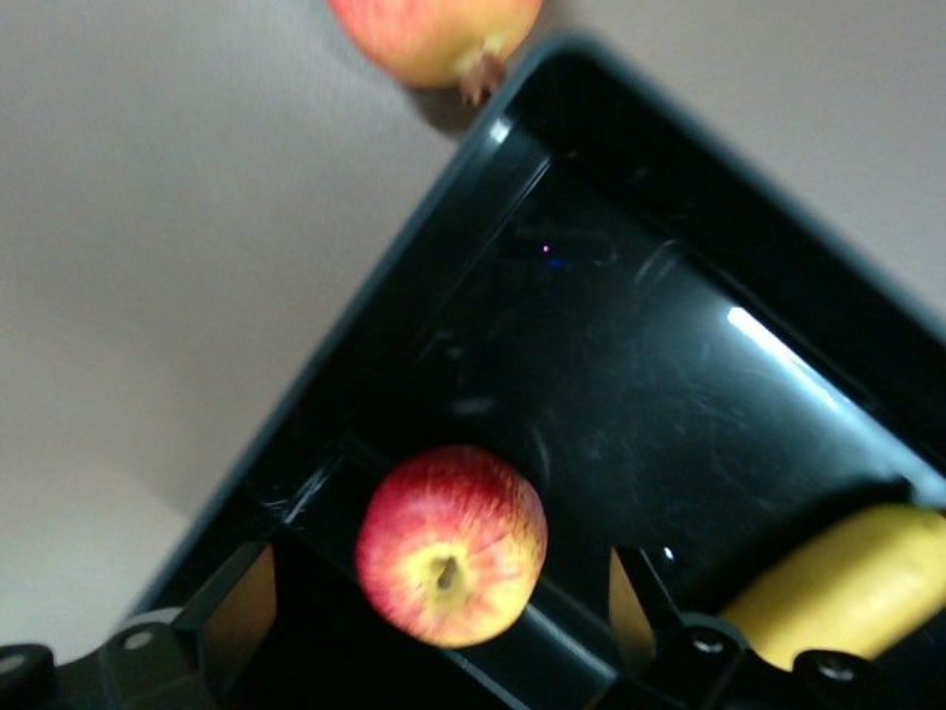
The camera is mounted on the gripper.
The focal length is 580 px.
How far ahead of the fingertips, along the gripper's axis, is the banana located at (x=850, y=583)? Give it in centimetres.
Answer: 4.9 cm.
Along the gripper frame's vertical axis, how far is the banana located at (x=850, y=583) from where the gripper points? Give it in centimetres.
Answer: Down 2.6 cm.
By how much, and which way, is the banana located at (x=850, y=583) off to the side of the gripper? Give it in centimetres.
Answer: Right 15.2 cm.
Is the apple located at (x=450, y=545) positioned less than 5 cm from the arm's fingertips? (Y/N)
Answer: Y.
